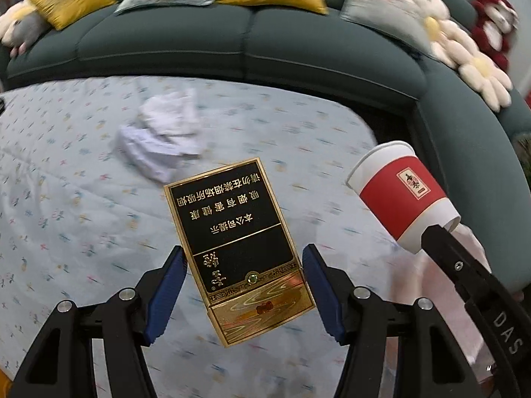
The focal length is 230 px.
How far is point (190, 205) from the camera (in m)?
0.12
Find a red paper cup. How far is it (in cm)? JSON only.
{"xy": [389, 178], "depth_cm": 14.4}
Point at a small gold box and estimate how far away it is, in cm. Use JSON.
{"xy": [233, 231], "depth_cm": 11.6}
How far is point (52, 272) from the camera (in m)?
0.20
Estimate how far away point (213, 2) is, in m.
0.66
